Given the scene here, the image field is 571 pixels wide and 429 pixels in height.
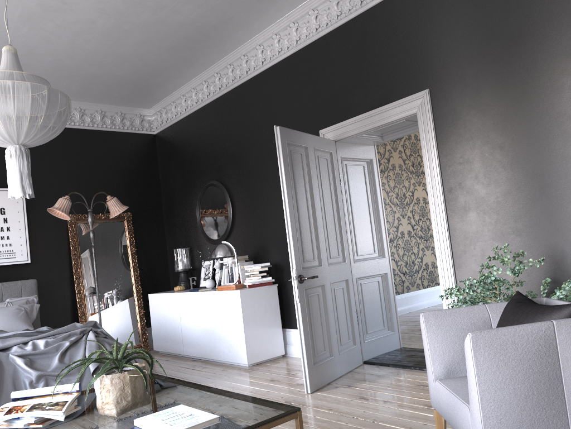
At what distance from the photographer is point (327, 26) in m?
5.27

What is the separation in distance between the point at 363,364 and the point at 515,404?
10.4 feet

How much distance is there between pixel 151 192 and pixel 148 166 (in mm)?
445

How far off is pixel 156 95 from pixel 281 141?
3.98 meters

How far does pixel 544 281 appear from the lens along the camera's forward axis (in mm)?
3404

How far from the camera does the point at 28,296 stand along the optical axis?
22.0 ft

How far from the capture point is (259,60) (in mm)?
6108

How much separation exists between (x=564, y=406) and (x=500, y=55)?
112 inches

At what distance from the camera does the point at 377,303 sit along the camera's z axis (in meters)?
5.53

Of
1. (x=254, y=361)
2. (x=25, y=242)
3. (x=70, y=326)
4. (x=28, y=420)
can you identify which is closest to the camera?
(x=28, y=420)

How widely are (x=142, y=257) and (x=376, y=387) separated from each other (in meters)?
4.95

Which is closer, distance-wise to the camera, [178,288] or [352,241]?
[352,241]

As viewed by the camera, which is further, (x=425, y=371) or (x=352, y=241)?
(x=352, y=241)

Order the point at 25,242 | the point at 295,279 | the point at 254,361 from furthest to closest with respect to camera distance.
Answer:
the point at 25,242 > the point at 254,361 > the point at 295,279

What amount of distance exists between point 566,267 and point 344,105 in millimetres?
2622

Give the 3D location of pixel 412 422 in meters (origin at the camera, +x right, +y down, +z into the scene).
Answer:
(0.85, 1.33, 3.33)

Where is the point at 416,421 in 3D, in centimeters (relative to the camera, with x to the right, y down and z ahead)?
(89, 133, 334)

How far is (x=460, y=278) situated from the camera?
426 cm

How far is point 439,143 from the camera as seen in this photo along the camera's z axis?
14.3ft

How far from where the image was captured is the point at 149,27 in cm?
552

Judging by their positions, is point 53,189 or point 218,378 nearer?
point 218,378

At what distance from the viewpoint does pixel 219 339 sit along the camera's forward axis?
599cm

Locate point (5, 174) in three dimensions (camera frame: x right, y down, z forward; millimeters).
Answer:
(-3891, -692, 6879)
